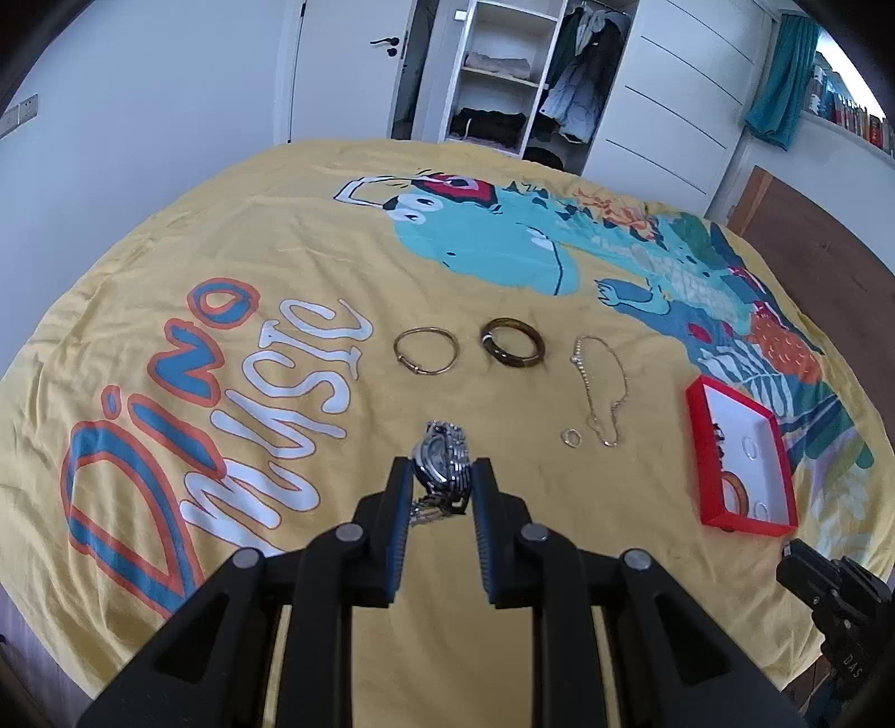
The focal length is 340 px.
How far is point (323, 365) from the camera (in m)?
0.312
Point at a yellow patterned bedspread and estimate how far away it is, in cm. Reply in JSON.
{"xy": [216, 392], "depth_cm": 26.1}
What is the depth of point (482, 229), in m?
0.569
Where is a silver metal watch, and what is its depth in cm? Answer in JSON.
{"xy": [439, 456], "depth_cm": 12.0}
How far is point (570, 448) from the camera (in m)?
0.312
